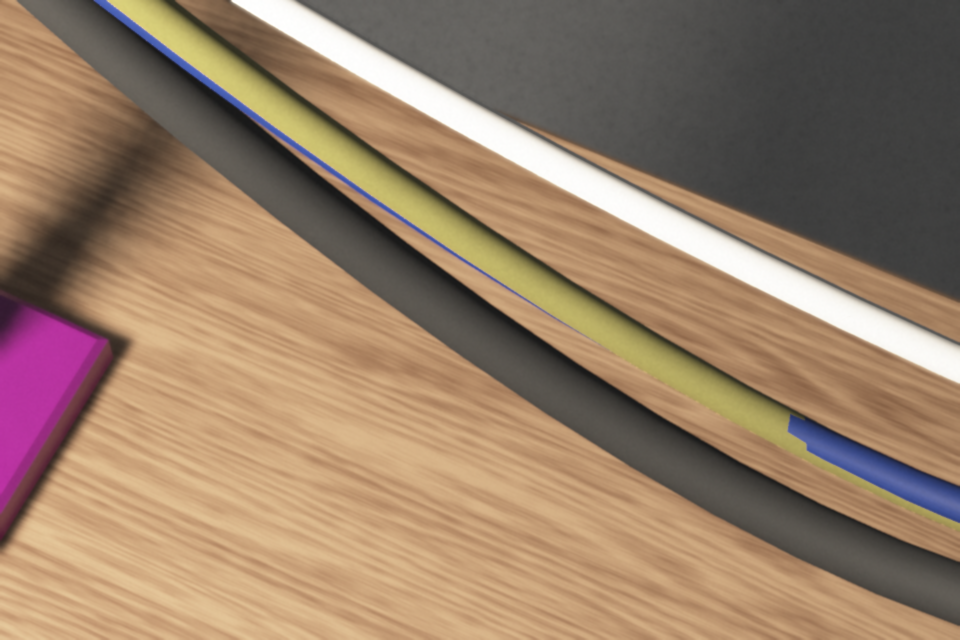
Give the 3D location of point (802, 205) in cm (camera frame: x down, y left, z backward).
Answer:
(-6.6, -18.5, -181.4)

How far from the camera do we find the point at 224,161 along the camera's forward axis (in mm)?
598

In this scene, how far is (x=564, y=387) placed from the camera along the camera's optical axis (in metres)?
0.621

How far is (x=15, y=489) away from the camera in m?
0.810

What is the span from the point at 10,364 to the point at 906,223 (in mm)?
1053

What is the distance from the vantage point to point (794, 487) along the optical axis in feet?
2.692

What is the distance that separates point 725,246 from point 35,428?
319 mm

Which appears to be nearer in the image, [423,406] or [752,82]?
[423,406]

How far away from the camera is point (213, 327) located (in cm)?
84.3

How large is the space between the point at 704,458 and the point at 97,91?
1.006 ft

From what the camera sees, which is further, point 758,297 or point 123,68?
point 758,297

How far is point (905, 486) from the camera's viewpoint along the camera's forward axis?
584 millimetres

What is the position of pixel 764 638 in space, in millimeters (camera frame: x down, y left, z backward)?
(81, -72, -803)

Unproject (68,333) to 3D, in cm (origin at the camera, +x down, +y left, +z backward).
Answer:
(0.4, 10.7, -82.7)

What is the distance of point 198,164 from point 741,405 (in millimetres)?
309

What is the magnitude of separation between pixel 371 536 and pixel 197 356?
70 millimetres

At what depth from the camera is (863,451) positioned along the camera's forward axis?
1.925 ft

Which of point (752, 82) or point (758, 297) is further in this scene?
point (752, 82)

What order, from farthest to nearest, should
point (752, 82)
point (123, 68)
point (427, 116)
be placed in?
point (752, 82) > point (427, 116) > point (123, 68)

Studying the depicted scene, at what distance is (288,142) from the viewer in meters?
0.582

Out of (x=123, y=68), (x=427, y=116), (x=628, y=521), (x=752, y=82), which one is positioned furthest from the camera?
(x=752, y=82)

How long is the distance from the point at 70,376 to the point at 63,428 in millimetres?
14

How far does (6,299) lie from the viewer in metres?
0.831
